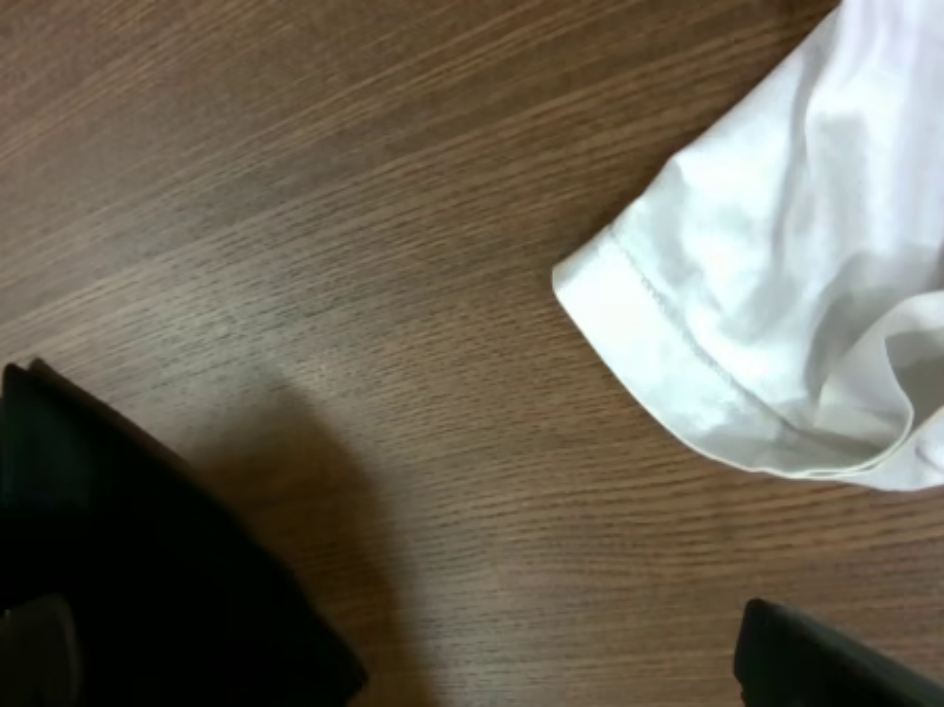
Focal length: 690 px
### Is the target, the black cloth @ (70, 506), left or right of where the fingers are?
left

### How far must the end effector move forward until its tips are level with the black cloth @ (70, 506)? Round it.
6 in

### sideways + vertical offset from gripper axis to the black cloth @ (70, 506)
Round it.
left: 5 in / down: 3 in

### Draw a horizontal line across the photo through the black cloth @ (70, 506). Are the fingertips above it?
no

